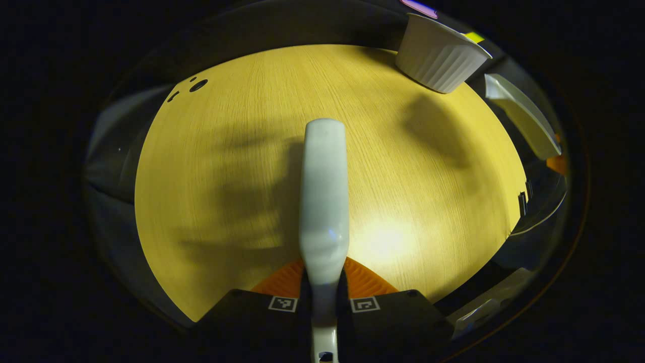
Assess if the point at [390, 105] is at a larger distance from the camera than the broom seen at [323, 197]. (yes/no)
Yes.

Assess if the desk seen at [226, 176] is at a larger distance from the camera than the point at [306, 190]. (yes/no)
Yes.

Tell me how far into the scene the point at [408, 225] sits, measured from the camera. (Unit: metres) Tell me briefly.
From where the picture was taken, the point at [408, 225] is about 0.188 metres away.

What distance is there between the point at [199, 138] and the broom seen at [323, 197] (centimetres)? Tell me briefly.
Straight-line distance, the point at [199, 138] to the broom seen at [323, 197]: 23.6 centimetres.

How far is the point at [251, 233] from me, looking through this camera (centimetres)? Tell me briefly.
Seen from the camera, the point at [251, 233] lies at a depth of 17.2 centimetres.

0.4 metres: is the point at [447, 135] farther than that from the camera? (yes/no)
No.

